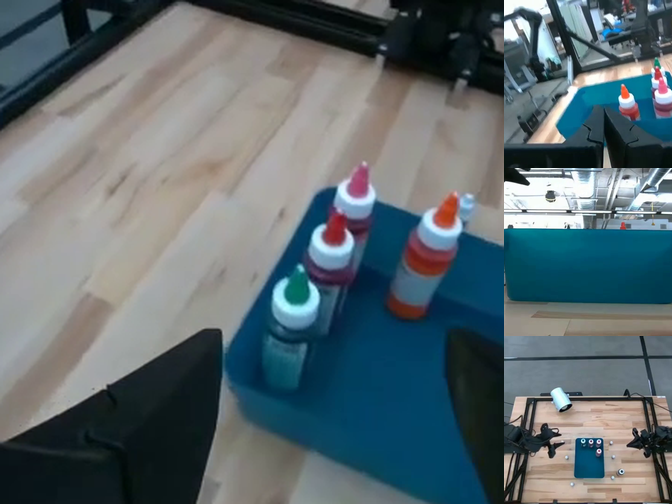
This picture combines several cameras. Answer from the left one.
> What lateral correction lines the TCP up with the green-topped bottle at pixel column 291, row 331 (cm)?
left: 1.2 cm
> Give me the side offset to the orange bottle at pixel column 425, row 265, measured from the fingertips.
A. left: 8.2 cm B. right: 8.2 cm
B
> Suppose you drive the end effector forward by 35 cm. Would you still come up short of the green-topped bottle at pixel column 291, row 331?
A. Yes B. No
B
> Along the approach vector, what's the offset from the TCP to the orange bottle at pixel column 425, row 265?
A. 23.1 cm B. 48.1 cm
A
